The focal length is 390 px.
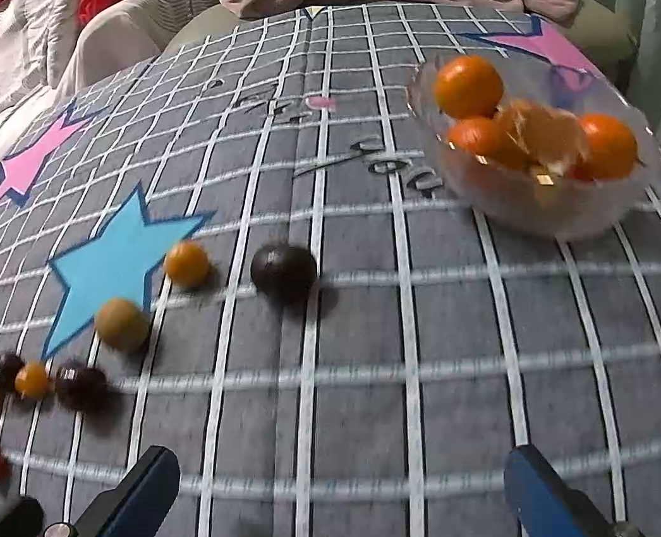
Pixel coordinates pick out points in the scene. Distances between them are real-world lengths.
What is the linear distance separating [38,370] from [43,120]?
0.498 metres

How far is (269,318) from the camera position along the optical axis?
0.163 m

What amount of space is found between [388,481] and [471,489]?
29 millimetres

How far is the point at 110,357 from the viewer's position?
168 millimetres

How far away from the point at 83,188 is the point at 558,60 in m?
0.426

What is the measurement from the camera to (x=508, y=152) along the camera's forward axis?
148 mm

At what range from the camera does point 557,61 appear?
275 millimetres

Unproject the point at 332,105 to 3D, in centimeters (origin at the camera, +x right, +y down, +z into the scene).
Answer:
(0.1, -11.7, 26.0)

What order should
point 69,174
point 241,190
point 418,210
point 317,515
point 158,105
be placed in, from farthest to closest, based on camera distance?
point 158,105, point 69,174, point 241,190, point 418,210, point 317,515

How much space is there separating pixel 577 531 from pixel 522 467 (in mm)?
31

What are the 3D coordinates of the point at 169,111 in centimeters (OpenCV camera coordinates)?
(-14.5, -14.9, 31.5)

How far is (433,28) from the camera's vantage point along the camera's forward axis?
13.41 inches

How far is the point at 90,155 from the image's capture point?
310 mm

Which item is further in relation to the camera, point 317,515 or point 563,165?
point 563,165

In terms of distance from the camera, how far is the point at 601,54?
1.730 feet

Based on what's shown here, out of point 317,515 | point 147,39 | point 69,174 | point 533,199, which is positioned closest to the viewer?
point 317,515

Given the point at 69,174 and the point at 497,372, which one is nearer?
the point at 497,372

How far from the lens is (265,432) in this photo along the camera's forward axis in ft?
0.439

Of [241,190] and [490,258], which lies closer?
[490,258]

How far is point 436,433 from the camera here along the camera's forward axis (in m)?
0.124

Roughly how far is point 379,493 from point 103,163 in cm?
32.3

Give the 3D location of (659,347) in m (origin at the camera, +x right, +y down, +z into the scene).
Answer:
(0.145, 0.026, 0.123)

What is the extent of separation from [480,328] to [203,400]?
0.116 metres
